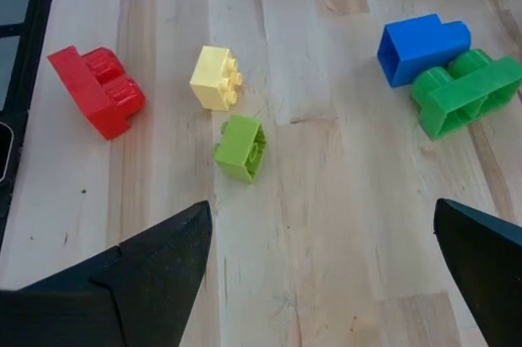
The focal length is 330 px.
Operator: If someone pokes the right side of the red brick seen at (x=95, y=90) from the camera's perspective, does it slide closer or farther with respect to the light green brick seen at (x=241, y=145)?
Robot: Farther.
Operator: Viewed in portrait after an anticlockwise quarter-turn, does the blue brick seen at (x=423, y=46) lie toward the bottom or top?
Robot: Top.
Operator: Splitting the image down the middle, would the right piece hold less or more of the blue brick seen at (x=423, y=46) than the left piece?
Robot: More.
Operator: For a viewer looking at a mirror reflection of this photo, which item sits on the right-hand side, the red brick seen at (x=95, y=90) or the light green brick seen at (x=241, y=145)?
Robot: The red brick.
